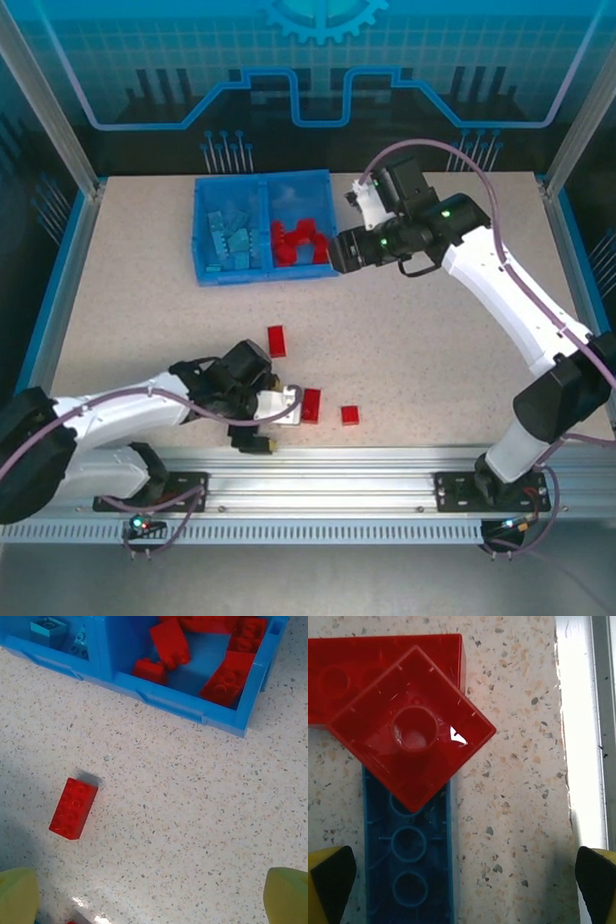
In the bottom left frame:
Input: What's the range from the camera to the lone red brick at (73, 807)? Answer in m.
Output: Close to 0.352m.
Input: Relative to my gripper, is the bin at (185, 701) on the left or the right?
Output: Right.
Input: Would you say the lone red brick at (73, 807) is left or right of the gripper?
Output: Left, that's it.
